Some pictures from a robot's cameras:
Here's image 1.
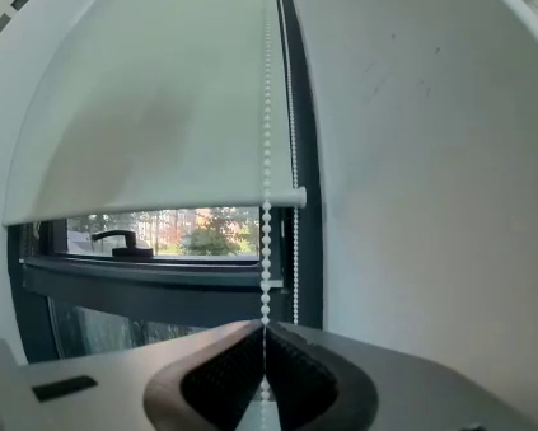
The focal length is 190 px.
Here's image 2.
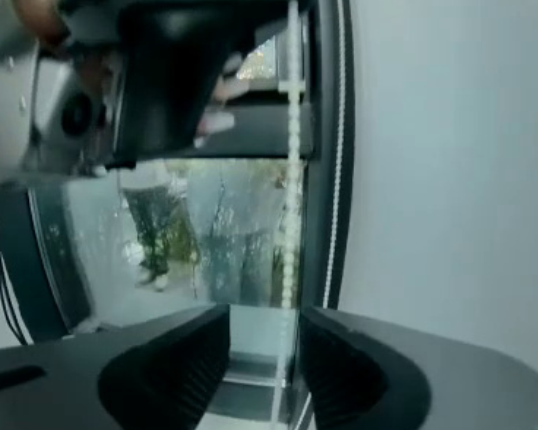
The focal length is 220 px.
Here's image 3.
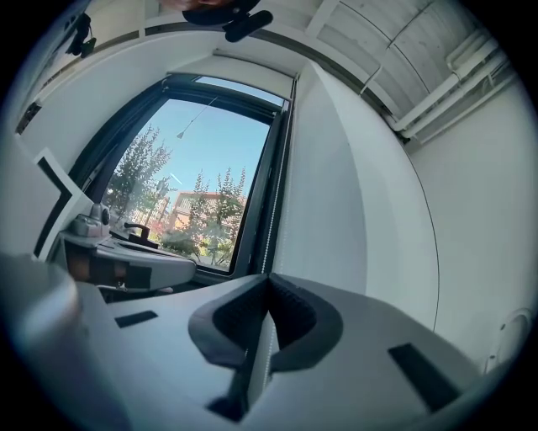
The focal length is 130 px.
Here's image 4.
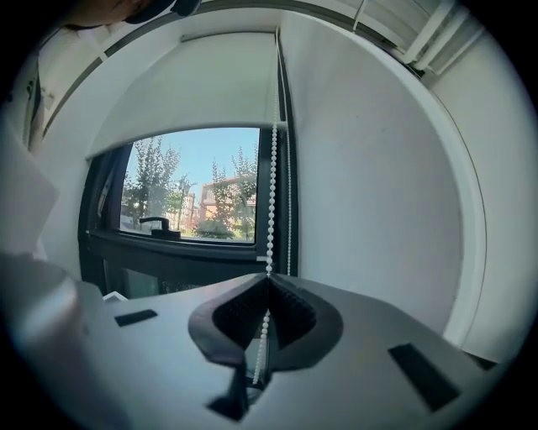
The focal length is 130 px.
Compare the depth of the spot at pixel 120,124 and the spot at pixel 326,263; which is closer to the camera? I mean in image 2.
Should be the spot at pixel 120,124.

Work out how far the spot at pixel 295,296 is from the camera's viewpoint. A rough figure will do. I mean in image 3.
3 in or so.

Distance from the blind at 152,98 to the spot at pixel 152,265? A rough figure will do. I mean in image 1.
That's roughly 11 in.

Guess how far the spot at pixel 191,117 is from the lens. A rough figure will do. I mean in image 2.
The depth is 4 in.

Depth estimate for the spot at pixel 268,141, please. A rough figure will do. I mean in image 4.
Close to 12 in.

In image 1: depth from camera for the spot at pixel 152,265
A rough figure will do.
The depth is 11 in.

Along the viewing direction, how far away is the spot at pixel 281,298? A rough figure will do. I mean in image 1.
It's about 11 in away.

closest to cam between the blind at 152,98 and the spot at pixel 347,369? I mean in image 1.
The spot at pixel 347,369 is nearer the lens.

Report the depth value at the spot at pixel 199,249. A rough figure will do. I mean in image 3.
I'd estimate 14 in.

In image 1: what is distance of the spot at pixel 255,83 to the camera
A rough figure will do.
Its depth is about 10 in.

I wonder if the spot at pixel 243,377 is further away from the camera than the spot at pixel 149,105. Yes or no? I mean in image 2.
Yes.

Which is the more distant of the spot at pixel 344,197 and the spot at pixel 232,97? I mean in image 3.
The farther one is the spot at pixel 232,97.

